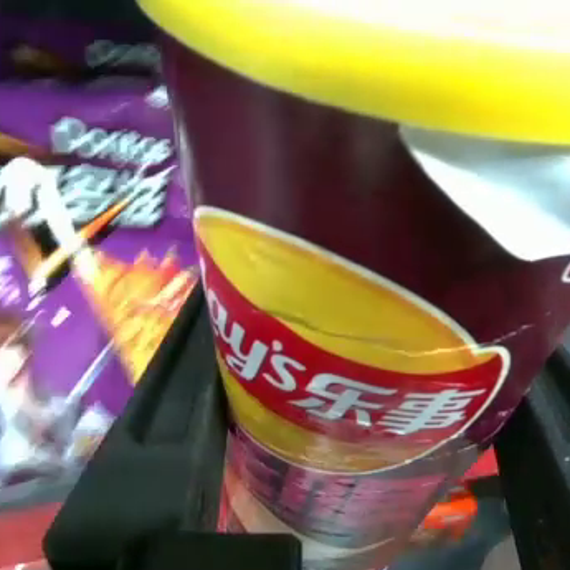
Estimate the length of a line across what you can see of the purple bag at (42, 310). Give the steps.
Real span ≈ 22.6 cm
Edge pixels: (24, 84), (57, 481)
Span in pixels = √((57 − 24)² + (481 − 84)²) = 398 px
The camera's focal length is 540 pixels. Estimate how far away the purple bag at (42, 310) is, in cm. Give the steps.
Distance = focal length × real span ÷ span in pixels = 540 × 22.6 ÷ 398 = 30.7 cm
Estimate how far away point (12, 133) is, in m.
0.289
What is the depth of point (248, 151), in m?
0.051
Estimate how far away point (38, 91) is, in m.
0.292
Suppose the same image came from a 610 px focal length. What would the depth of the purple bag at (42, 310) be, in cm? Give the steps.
Distance = focal length × real span ÷ span in pixels = 610 × 22.6 ÷ 398 = 34.6 cm
